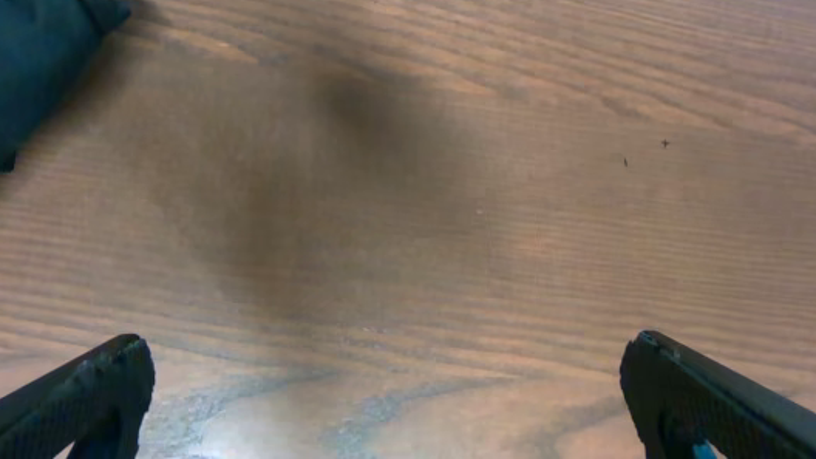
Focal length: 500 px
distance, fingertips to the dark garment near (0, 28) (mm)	223
